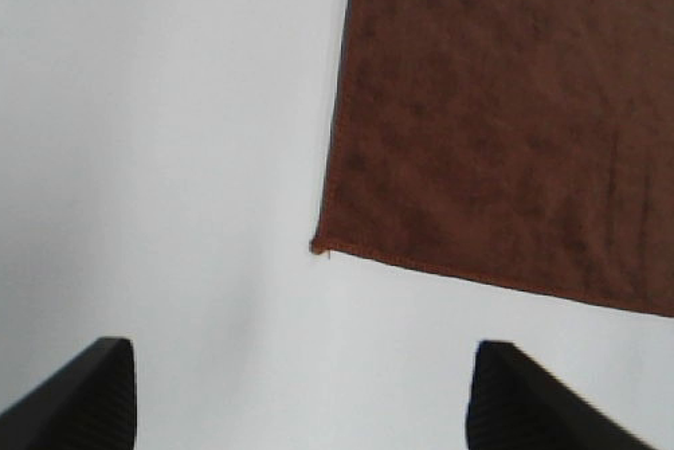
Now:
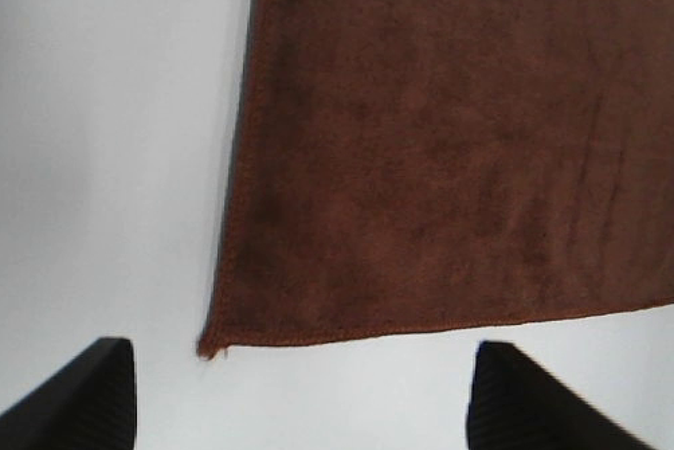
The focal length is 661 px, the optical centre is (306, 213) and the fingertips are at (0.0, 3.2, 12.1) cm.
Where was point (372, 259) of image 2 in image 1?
[434, 213]
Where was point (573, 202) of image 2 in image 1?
[606, 208]
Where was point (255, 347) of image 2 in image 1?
[350, 255]
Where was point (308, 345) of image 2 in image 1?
[387, 265]
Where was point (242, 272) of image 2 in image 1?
[339, 200]
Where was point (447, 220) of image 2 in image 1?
[492, 198]
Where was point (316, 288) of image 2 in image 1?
[392, 224]
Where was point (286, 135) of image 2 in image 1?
[366, 115]
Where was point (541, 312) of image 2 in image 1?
[588, 295]
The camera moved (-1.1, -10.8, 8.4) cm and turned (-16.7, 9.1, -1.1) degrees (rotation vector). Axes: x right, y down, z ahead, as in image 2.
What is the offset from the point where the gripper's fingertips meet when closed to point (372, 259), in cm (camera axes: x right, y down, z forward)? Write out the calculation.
Match in image 1: (434, 213)
Lens distortion: small
Without the rotation = (434, 213) rotated by (16.7, -9.1, 1.1) degrees = (332, 18)
Disparity in y = 18 − 259 = -241 px
Pixels from centre = 18 − 213 = -195 px
Depth = (focal length × move down − pixels from centre × move ahead) / disparity = (661 × (-10.8) − (-195) × 8.4) / (-241) = (-7138.8 − (-1638)) / (-241) = -5500.8 / (-241) = 22.8 cm
Right of the camera = (x − centre x) × depth / focal length = (372 − 306) × 22.8 / 661 = 2.3 cm
Down from the camera = (y − centre y) × depth / focal length = (259 − 213) × 22.8 / 661 = 1.6 cm
Offset = (right, down, depth) − fingertips = (2.3, 1.6, 22.8) − (0.0, 3.2, 12.1) = (2.3, -1.6, 10.7) cm
Between the fingers? no
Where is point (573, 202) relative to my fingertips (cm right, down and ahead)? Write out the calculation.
Match in image 1: (606, 208)
Lens distortion: small
Without the rotation = (606, 208) rotated by (16.7, -9.1, 1.1) degrees = (498, 20)
Disparity in y = 20 − 202 = -182 px
Pixels from centre = 20 − 213 = -193 px
Depth = (focal length × move down − pixels from centre × move ahead) / disparity = (661 × (-10.8) − (-193) × 8.4) / (-182) = (-7138.8 − (-1621.2)) / (-182) = -5517.6 / (-182) = 30.3 cm
Right of the camera = (x − centre x) × depth / focal length = (573 − 306) × 30.3 / 661 = 12.2 cm
Down from the camera = (y − centre y) × depth / focal length = (202 − 213) × 30.3 / 661 = -0.5 cm
Offset = (right, down, depth) − fingertips = (12.2, -0.5, 30.3) − (0.0, 3.2, 12.1) = (12.2, -3.7, 18.2) cm
Between the fingers? no
